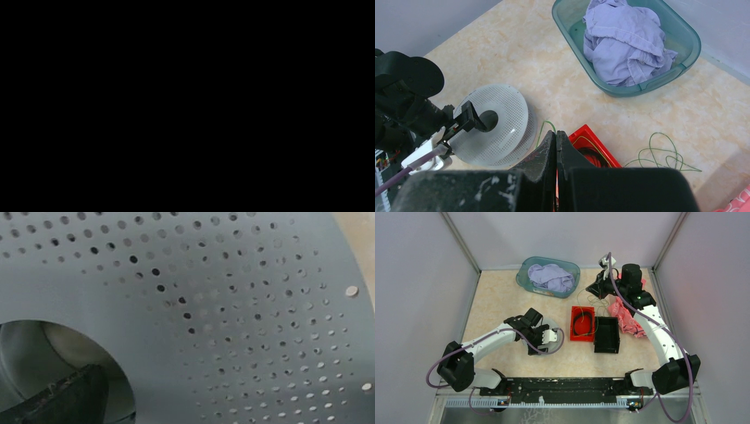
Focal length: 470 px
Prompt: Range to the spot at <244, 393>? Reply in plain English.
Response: 0.136 meters from the camera.

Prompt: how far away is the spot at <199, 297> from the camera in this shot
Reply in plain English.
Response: Maybe 0.127 meters.

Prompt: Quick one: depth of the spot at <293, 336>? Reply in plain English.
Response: 0.127 meters.

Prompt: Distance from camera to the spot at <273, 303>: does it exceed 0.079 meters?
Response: yes

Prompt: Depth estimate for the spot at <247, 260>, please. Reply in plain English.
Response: Approximately 0.120 meters.

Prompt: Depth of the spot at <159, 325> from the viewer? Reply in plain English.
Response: It's about 0.131 meters away.

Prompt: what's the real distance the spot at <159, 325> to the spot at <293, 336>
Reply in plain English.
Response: That's roughly 0.037 meters.

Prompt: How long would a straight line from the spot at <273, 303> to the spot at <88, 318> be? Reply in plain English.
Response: 0.051 meters

